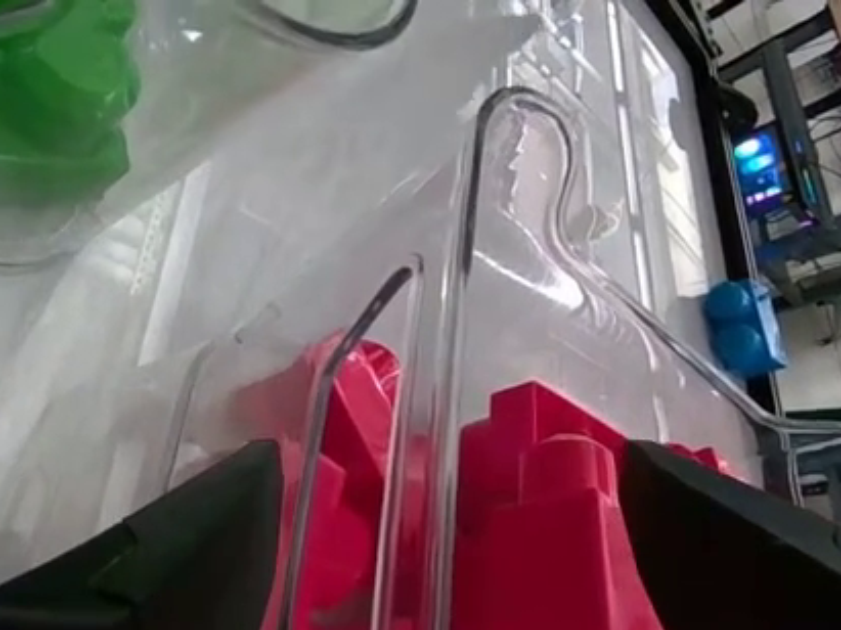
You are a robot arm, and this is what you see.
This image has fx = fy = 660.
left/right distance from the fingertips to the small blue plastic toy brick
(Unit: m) 0.242 meters right.
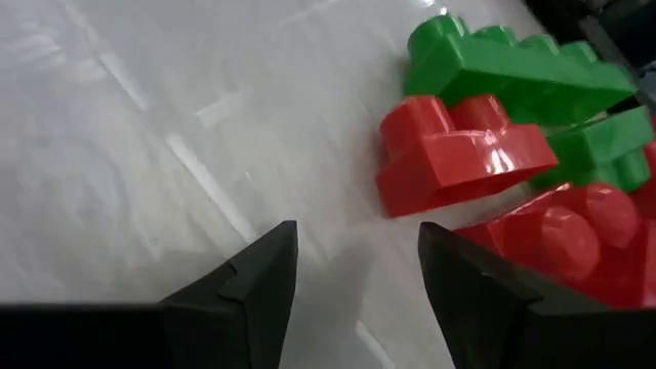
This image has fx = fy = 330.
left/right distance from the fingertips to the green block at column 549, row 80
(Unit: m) 0.093 meters right.
